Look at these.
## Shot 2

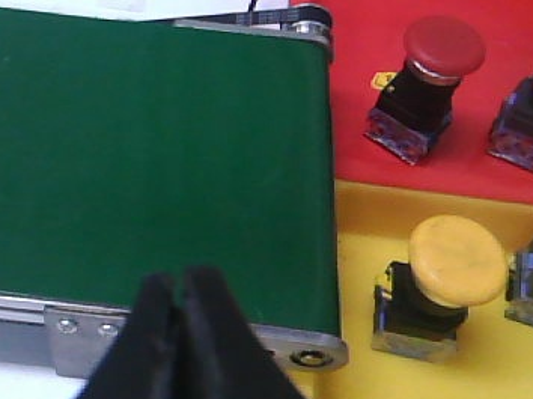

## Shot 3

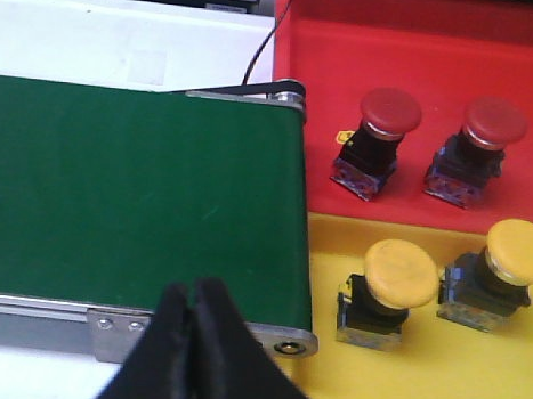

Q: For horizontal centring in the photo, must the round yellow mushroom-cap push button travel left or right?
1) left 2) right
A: 1)
